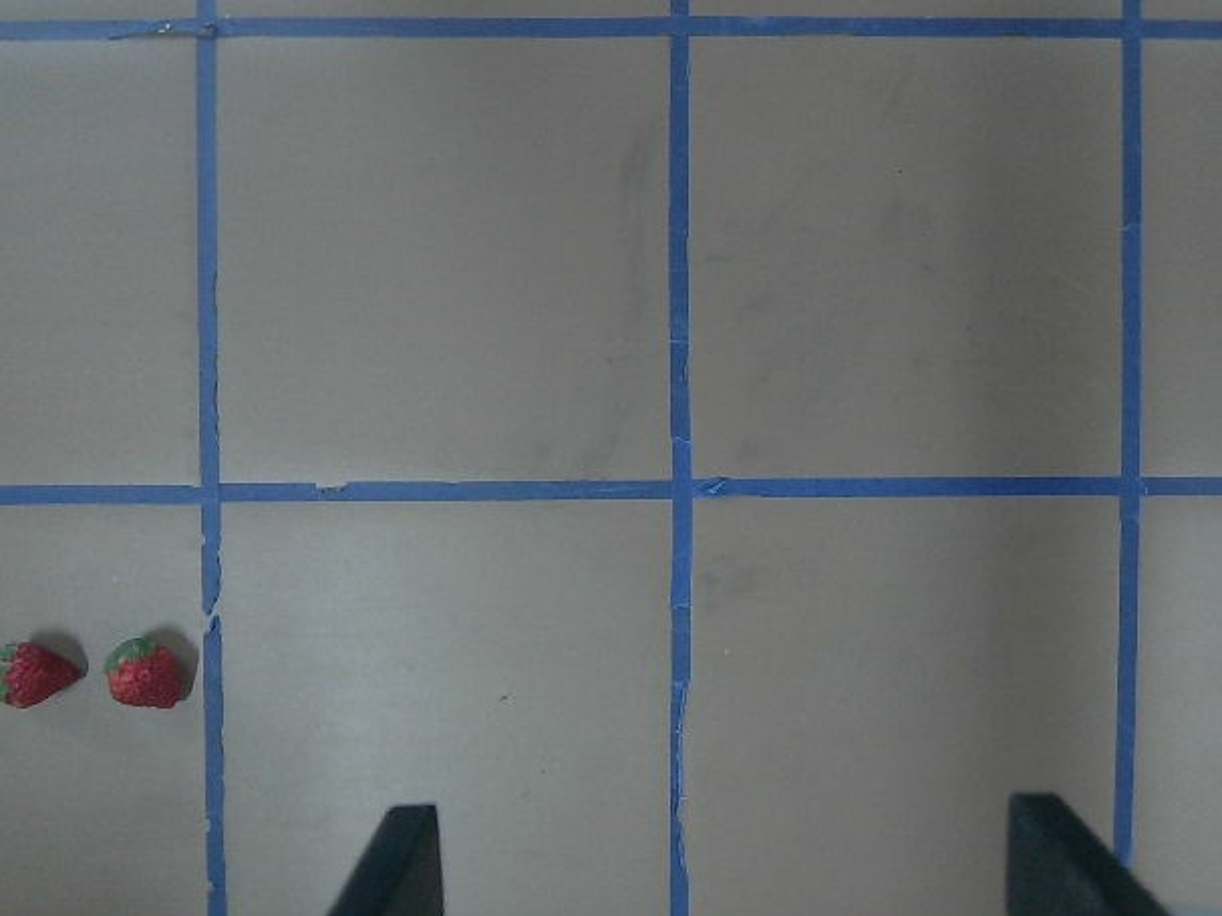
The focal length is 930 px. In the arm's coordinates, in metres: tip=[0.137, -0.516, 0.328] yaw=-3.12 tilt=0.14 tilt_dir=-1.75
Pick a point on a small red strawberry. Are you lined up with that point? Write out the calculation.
Small red strawberry: pixel (33, 673)
Going straight down, the gripper lands at: (661, 615)
Offset right in the picture ≈ -0.312 m
Offset up in the picture ≈ -0.018 m
Picture right, in the arm's axes = (cos(yaw), sin(yaw)) = (cos(-3.12), sin(-3.12)) = (-1.000, -0.022)
Picture up, in the arm's axes = (-sin(yaw), cos(yaw)) = (0.022, -1.000)
Move = offset right × picture right + offset up × picture up = -0.312 × (-1.000, -0.022) + (-0.018) × (0.022, -1.000) = (0.312, 0.025) m
New position = tip + move = (0.137, -0.516) + (0.312, 0.025) = (0.449, -0.491) m
Length of the move = √(0.312² + 0.025²) = 0.313 m
Lined up (within 0.02 m)? 0.313 ≥ 0.02, so no
